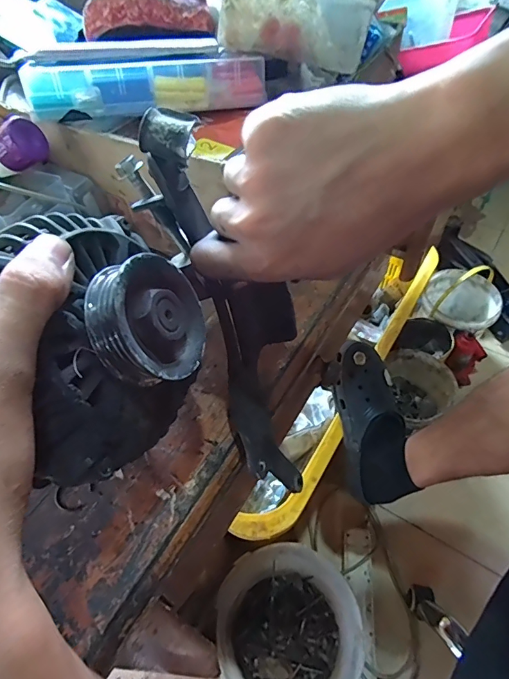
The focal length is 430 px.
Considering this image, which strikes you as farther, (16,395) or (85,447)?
(85,447)

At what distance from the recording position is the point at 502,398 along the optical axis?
48.2 cm

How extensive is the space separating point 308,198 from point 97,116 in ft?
0.814

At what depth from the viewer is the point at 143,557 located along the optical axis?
0.236 metres

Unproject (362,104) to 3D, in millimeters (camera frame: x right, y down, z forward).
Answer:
(44, -96, 176)

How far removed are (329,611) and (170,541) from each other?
0.746 meters

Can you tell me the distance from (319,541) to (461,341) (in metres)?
0.632

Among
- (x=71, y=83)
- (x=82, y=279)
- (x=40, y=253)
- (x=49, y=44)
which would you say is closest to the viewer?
(x=40, y=253)

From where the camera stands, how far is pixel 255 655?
80.3 cm

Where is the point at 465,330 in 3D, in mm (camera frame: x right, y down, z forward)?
(561, -25, 1143)

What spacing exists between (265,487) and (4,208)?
0.622m

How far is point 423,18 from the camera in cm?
50.7

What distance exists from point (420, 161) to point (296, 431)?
2.234 ft

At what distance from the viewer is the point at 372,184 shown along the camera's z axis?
0.598ft

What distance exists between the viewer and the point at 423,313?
48.05 inches

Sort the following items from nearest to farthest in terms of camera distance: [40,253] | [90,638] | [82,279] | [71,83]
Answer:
[40,253] < [82,279] < [90,638] < [71,83]

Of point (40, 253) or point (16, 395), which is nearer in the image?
point (16, 395)

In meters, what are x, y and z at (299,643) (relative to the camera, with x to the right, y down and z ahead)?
(0.085, 0.569, 0.804)

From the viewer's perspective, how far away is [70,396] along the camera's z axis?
166mm

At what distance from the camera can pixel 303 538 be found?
3.282 feet

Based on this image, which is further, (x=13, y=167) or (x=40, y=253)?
(x=13, y=167)

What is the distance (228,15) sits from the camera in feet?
1.146

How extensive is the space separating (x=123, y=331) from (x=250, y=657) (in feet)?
2.875
